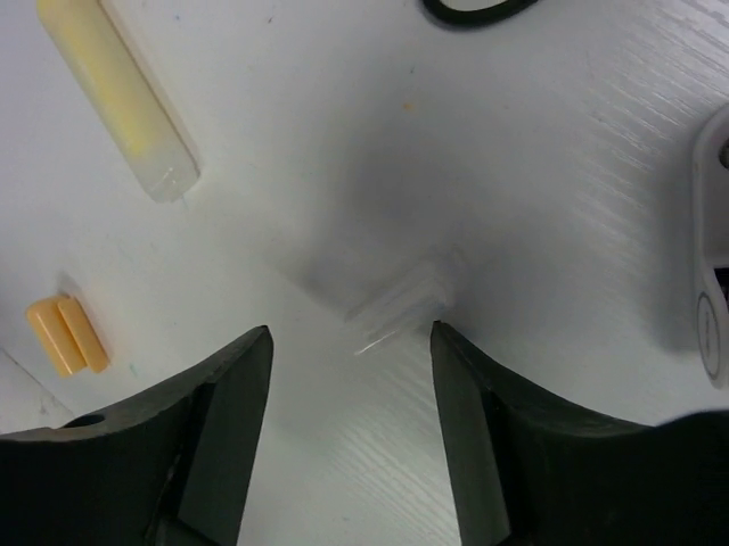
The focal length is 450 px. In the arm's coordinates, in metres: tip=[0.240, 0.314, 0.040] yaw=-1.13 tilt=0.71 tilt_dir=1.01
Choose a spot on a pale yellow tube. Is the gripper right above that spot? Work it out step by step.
Pale yellow tube: at (92, 48)
Going straight down, the gripper lands at: (366, 321)
Offset right in the image ≈ -0.100 m
Offset up in the image ≈ 0.095 m
Image right, in the arm's axes = (cos(yaw), sin(yaw)) = (cos(-1.13), sin(-1.13)) = (0.427, -0.904)
Image up, in the arm's axes = (-sin(yaw), cos(yaw)) = (0.904, 0.427)
Move = offset right × image right + offset up × image up = -0.100 × (0.427, -0.904) + 0.095 × (0.904, 0.427) = (0.043, 0.131) m
Target = tip + move = (0.240, 0.314) + (0.043, 0.131) = (0.283, 0.445) m
Length of the move = √(0.043² + 0.131²) = 0.138 m
Lined up (within 0.02 m)? 0.138 ≥ 0.02, so no
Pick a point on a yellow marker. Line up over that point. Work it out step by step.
Yellow marker: at (62, 327)
Going straight down, the gripper lands at: (366, 321)
Offset right in the image ≈ -0.161 m
Offset up in the image ≈ -0.025 m
Image right, in the arm's axes = (cos(yaw), sin(yaw)) = (cos(-1.13), sin(-1.13)) = (0.427, -0.904)
Image up, in the arm's axes = (-sin(yaw), cos(yaw)) = (0.904, 0.427)
Move = offset right × image right + offset up × image up = -0.161 × (0.427, -0.904) + (-0.025) × (0.904, 0.427) = (-0.091, 0.135) m
Target = tip + move = (0.240, 0.314) + (-0.091, 0.135) = (0.149, 0.449) m
Length of the move = √((-0.091)² + 0.135²) = 0.163 m
Already lined up (within 0.02 m)? 0.163 ≥ 0.02, so no
